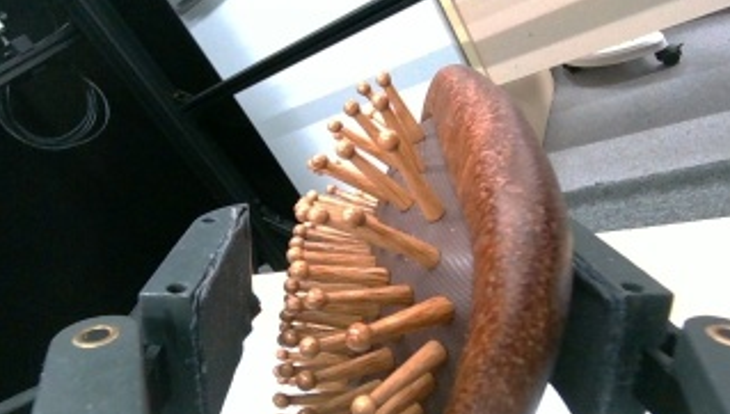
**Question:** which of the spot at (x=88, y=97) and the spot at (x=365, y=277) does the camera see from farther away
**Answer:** the spot at (x=88, y=97)

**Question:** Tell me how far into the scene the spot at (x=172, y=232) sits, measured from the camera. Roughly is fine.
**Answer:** around 1441 millimeters

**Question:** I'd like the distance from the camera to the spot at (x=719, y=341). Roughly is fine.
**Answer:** around 72 millimeters

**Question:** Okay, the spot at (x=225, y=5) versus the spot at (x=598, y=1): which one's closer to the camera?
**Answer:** the spot at (x=598, y=1)

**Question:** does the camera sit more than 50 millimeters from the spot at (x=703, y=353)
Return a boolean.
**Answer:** true

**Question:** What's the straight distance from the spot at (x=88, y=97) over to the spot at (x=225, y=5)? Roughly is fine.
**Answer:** around 462 millimeters

